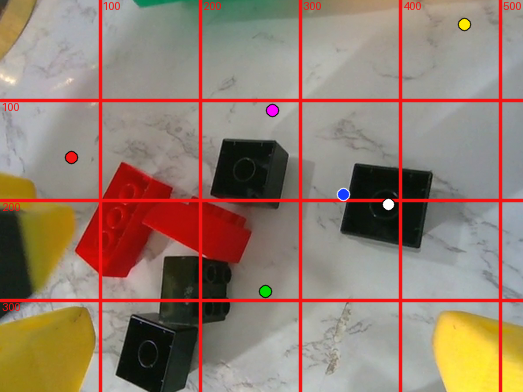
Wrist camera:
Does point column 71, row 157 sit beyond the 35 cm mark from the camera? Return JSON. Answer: {"answer": false}
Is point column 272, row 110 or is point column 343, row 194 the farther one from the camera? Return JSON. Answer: {"answer": "point column 272, row 110"}
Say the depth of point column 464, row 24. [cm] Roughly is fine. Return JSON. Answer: {"answer_cm": 17}
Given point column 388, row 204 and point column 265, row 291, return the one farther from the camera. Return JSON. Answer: {"answer": "point column 265, row 291"}
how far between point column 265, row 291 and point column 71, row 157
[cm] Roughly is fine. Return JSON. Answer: {"answer_cm": 20}
